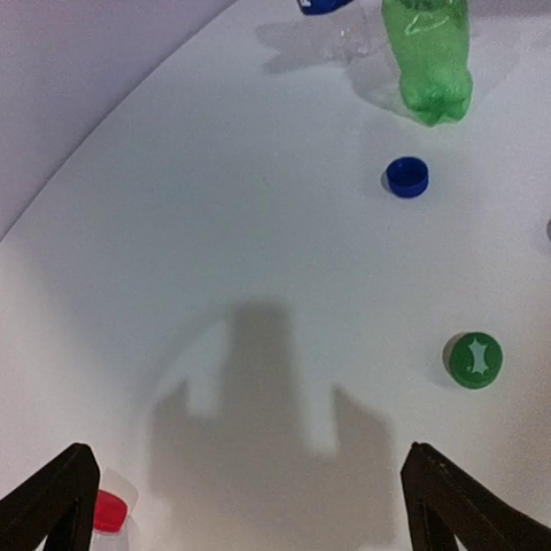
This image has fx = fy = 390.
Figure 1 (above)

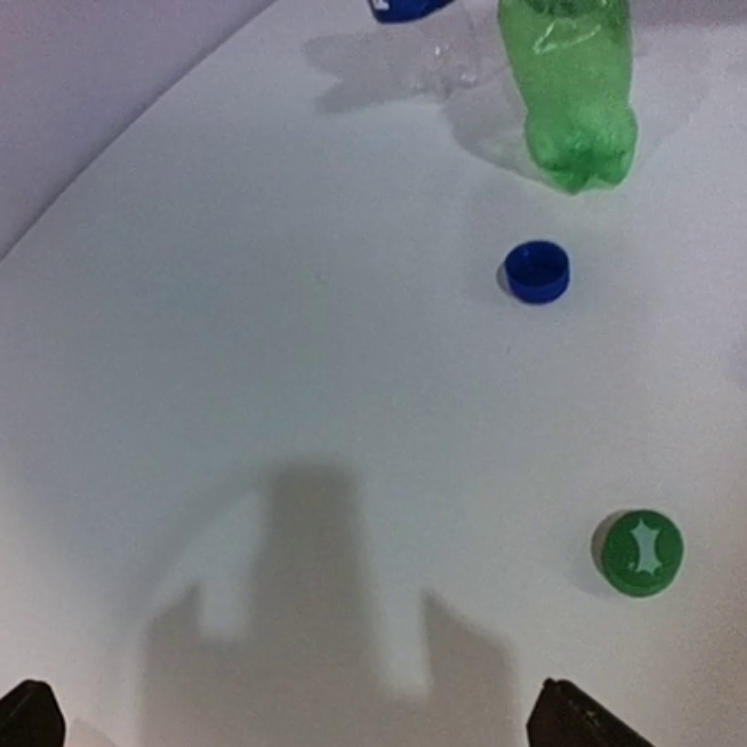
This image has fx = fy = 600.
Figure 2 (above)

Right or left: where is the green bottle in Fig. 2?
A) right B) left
A
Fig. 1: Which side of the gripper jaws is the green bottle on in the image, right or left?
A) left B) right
B
